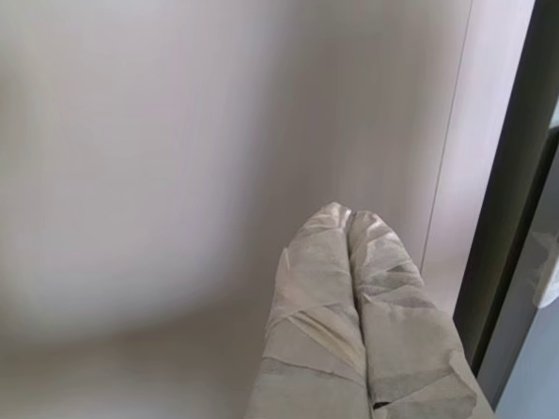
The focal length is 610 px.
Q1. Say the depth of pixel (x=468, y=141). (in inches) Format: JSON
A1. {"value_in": 23.0}

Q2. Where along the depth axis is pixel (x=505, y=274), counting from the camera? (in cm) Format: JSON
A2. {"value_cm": 71.7}

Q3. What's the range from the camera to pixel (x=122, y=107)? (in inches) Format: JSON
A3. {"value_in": 16.3}

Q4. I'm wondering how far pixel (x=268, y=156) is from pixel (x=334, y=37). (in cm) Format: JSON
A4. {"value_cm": 10.2}

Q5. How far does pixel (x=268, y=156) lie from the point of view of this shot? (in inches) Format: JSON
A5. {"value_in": 19.3}

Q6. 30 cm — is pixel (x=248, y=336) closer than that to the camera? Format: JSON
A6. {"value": false}

